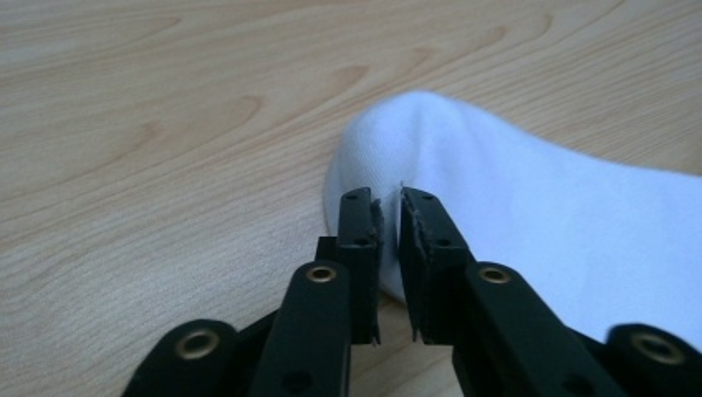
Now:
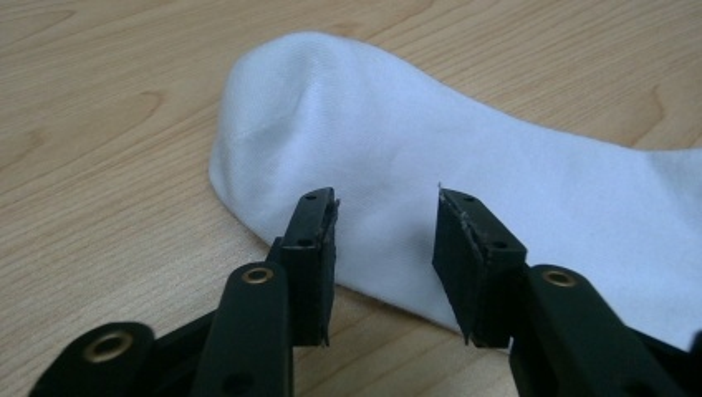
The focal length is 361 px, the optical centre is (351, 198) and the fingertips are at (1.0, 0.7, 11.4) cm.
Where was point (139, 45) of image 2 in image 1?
[239, 53]
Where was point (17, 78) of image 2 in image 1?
[132, 75]
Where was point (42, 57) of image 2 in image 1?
[153, 57]
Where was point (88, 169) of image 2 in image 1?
[197, 162]
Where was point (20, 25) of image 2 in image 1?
[134, 28]
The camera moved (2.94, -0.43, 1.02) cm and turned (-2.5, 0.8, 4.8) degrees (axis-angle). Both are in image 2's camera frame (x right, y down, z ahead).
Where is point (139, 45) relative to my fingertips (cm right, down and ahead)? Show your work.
Match in image 1: (239, 53)
Lens distortion: small
Corrected for the turn = (239, 53) rotated by (2.5, -0.8, -4.8) degrees = (219, 44)
Disparity in x = 219 - 139 = 80 px
Pixels from centre = 219 - 351 = -132 px
Depth = (focal length · move right - pixels from centre · move ahead) / disparity = (361 · 2.94 - (-132) · 1.02) / 80 = (1061.34 - (-134.64)) / 80 = 1195.98 / 80 = 14.9 cm
Right of the camera ≈ -8.8 cm
Down from the camera ≈ -6.5 cm
From the fingertips = (right, down, depth) - fingertips = (-8.8, -6.5, 14.9) - (1.0, 0.7, 11.4) = (-9.8, -7.2, 3.5) cm
Between the fingers? no
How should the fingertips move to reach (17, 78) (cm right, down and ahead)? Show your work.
Match in image 1: (132, 75)
Lens distortion: small
Corrected for the turn = (132, 75) rotated by (2.5, -0.8, -4.8) degrees = (111, 76)
Disparity in x = 111 - 17 = 94 px
Pixels from centre = 111 - 351 = -240 px
Depth = (focal length · move right - pixels from centre · move ahead) / disparity = (361 · 2.94 - (-240) · 1.02) / 94 = (1061.34 - (-244.8)) / 94 = 1306.14 / 94 = 13.9 cm
Right of the camera ≈ -13.0 cm
Down from the camera ≈ -4.7 cm
From the fingertips = (right, down, depth) - fingertips = (-13.0, -4.7, 13.9) - (1.0, 0.7, 11.4) = (-14.0, -5.4, 2.5) cm
Between the fingers? no
